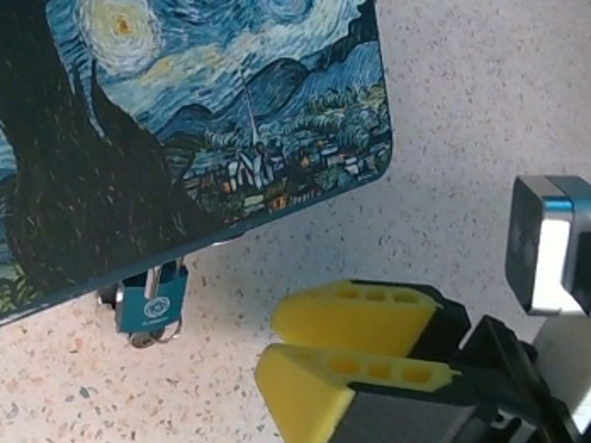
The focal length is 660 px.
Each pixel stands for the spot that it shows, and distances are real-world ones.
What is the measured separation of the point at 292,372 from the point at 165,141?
3.46 inches

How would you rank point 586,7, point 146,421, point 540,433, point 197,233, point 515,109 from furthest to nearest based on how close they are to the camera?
point 586,7 → point 515,109 → point 146,421 → point 540,433 → point 197,233

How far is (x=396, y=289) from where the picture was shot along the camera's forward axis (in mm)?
272

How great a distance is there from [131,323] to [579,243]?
0.502 feet

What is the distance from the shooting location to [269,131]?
203 millimetres

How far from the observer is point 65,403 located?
9.10 inches

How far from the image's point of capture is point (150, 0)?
17.0 cm

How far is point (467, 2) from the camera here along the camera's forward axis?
456 mm

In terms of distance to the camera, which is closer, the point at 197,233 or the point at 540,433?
the point at 197,233

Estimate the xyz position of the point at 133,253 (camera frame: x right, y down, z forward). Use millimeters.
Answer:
(-41, 8, 166)

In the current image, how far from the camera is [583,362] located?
22.4 cm

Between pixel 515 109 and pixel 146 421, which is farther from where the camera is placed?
pixel 515 109

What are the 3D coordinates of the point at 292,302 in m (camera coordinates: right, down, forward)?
(-0.001, 0.033, 0.265)

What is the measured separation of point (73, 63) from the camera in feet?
0.505

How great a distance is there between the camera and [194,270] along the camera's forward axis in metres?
0.276

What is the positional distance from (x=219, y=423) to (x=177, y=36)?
17.6 cm

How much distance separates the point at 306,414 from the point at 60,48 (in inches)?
5.11
